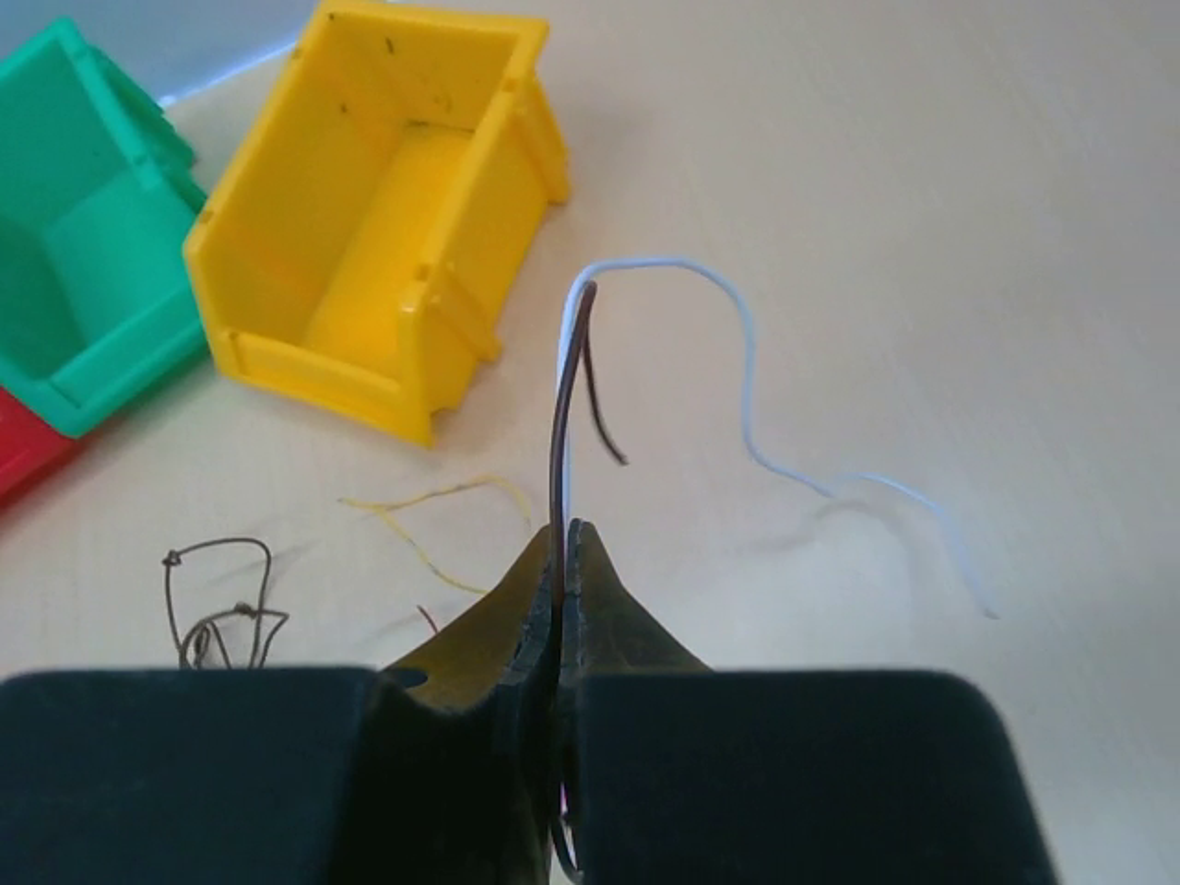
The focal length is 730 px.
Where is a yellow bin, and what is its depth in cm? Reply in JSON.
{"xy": [362, 235], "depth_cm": 38.3}
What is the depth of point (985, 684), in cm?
26.1
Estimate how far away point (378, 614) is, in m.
0.321
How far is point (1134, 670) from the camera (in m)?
0.252
